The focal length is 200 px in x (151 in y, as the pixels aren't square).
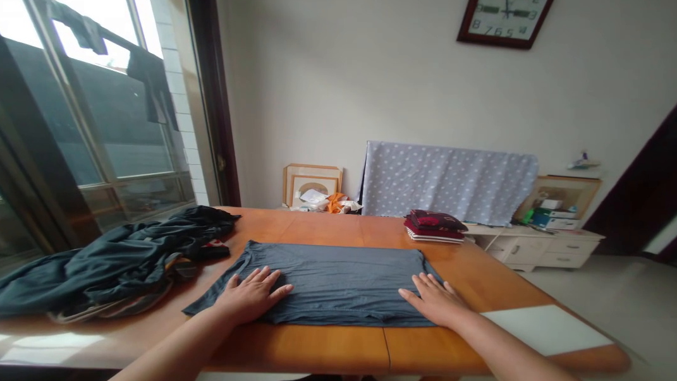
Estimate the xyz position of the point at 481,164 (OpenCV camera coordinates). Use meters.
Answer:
(1.055, -0.253, 1.475)

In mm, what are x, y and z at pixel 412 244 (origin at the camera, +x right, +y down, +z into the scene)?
(281, 273, 718)

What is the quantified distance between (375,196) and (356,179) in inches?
9.11

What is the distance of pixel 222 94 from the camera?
1354 mm

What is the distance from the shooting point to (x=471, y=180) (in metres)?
1.550

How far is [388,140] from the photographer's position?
1438mm

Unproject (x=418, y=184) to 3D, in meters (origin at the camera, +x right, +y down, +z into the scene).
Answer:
(0.623, -0.054, 1.538)

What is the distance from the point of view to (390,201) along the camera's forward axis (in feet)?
5.220

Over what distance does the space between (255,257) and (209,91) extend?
139.7 cm

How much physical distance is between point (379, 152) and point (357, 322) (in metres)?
1.345

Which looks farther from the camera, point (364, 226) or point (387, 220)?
point (387, 220)

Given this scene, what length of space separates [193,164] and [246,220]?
974 mm

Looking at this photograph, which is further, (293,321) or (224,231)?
(224,231)

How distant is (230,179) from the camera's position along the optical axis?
154.0 cm

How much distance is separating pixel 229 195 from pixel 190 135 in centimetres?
55.7

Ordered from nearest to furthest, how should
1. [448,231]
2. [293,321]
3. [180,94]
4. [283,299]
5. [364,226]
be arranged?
[293,321]
[283,299]
[448,231]
[364,226]
[180,94]

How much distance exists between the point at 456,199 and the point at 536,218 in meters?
0.972

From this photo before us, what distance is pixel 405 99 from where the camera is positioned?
1387mm

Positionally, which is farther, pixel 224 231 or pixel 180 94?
pixel 180 94

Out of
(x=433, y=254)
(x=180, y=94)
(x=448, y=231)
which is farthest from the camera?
(x=180, y=94)

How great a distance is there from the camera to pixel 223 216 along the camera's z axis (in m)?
0.808

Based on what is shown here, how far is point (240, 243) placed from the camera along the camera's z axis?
0.644 metres

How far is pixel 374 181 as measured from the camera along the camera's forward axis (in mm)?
1500
